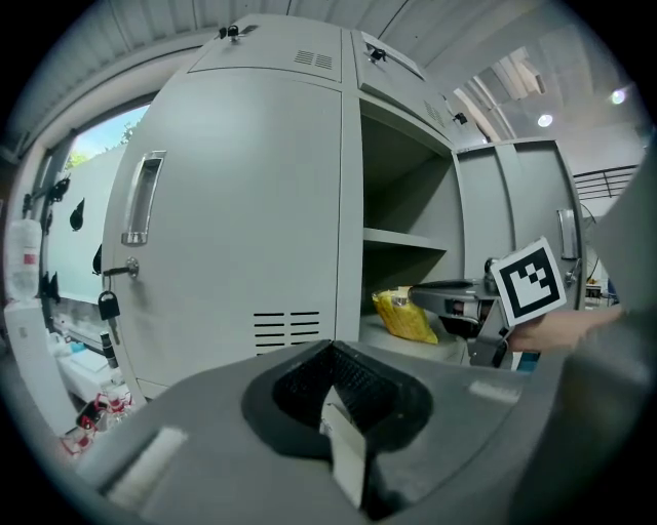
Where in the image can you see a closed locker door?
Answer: column 237, row 226
